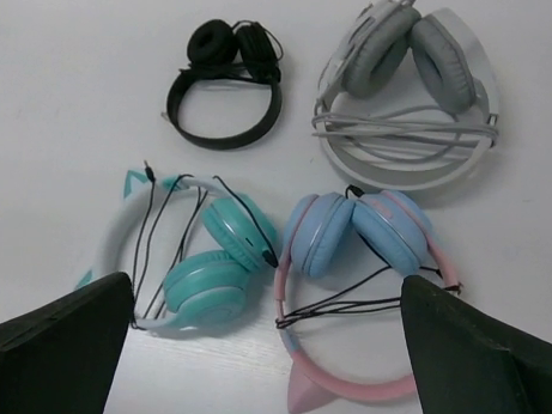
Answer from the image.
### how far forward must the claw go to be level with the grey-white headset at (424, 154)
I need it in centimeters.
32.2 centimeters.

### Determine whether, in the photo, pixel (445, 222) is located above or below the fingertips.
Above.

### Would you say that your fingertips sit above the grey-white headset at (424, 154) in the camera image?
No.

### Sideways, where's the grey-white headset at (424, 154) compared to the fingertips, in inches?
Right: 6.5 inches.

